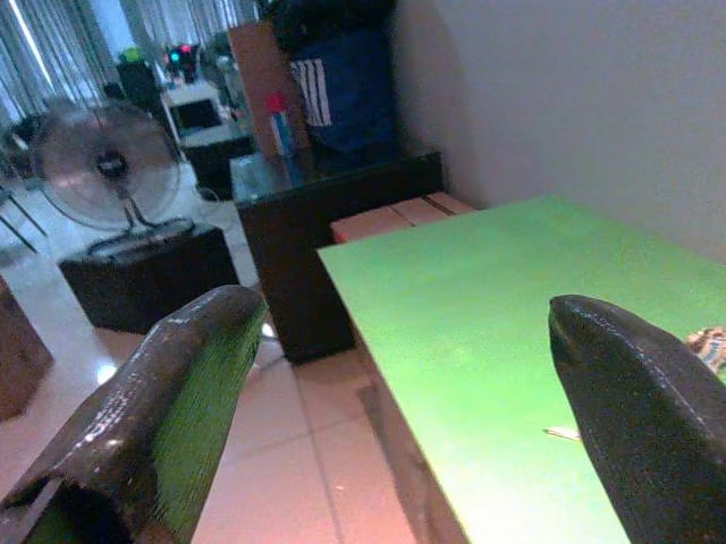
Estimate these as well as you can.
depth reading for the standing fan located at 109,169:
1.415 m.
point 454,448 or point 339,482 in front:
Point 454,448.
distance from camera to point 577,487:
0.345 m.
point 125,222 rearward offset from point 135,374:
1.460 m.
